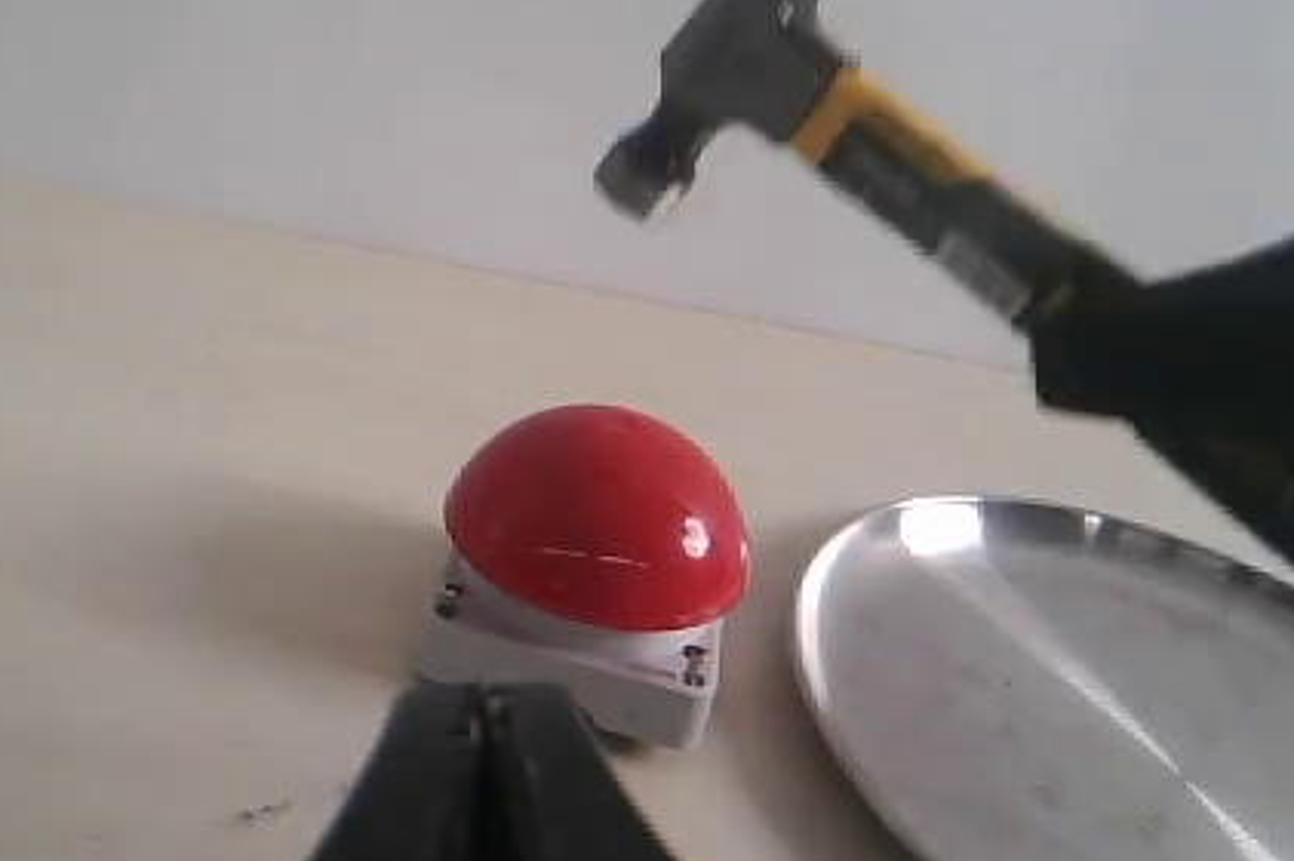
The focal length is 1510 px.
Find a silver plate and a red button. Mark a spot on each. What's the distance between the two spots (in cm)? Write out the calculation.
Silver plate: at (1163, 761), depth ≈ 46.0 cm
Red button: at (597, 515), depth ≈ 36.1 cm
Difference in the image plane ≈ 19.7 cm
Depth difference = 46.0 − 36.1 = 9.9 cm
Straight-line distance = √(difference in the image plane² + depth difference²) = √(19.7² + 9.9²) = 22.0 cm
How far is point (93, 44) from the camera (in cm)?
62.9
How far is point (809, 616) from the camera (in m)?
0.462
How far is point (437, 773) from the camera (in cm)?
9.9
